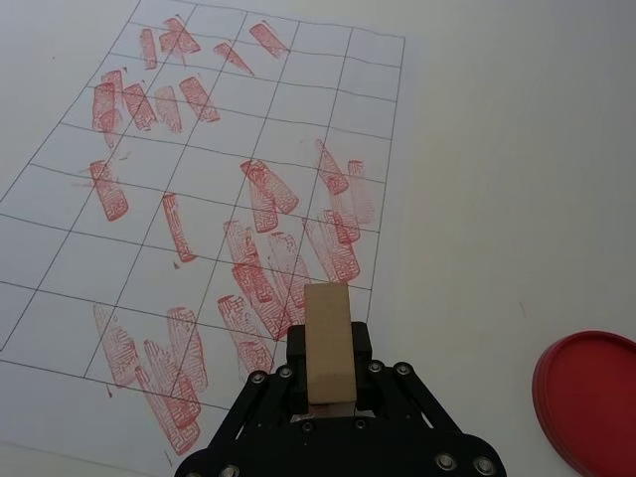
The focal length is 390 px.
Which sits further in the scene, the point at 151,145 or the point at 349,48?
the point at 349,48

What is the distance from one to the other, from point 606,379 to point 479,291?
7.0cm

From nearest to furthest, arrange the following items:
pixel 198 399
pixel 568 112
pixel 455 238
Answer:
pixel 198 399 → pixel 455 238 → pixel 568 112

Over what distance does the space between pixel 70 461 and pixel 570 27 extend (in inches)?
14.67

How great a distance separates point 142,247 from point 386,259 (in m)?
0.123

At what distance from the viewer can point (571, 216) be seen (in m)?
0.211

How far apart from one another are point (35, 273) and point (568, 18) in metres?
0.359

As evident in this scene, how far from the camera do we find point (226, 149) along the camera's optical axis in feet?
0.708

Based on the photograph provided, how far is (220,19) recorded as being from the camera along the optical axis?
0.822 feet

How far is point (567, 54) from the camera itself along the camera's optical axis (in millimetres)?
251

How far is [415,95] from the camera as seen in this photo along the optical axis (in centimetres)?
23.2

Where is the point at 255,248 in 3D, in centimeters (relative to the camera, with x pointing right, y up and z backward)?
(-3.3, -0.5, -20.0)

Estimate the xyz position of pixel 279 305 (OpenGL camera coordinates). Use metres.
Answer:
(-0.020, -0.032, -0.190)

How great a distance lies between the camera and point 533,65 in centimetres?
24.6

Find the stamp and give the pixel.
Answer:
[328, 319]

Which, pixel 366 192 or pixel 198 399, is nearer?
pixel 198 399

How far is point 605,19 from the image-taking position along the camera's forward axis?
10.39 inches

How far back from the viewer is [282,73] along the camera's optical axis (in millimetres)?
235
